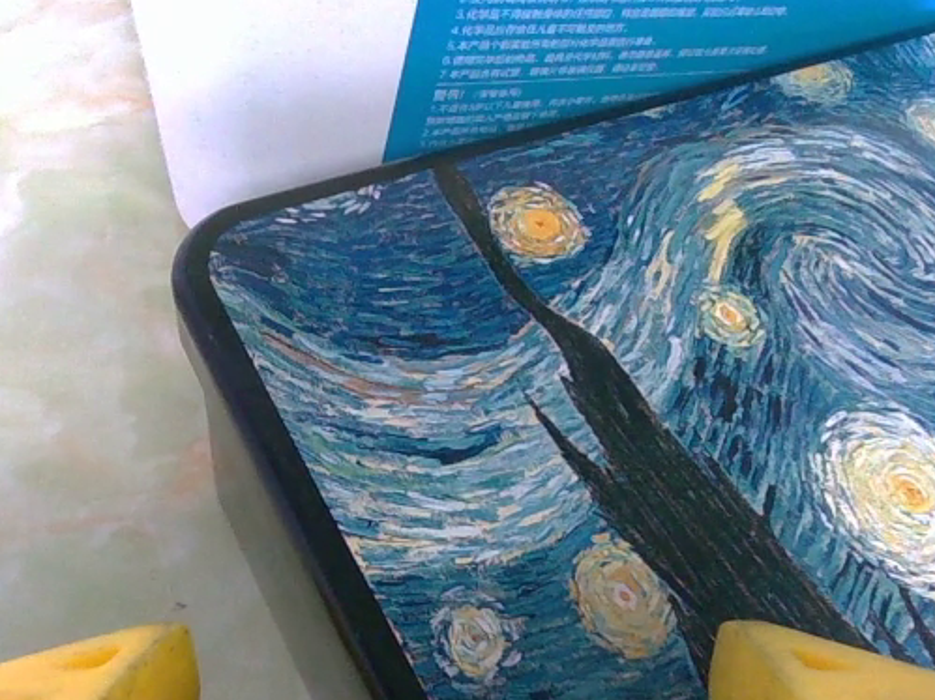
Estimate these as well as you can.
How much space is there between your fingertips and the Starry Night box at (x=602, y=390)? 4.1 cm
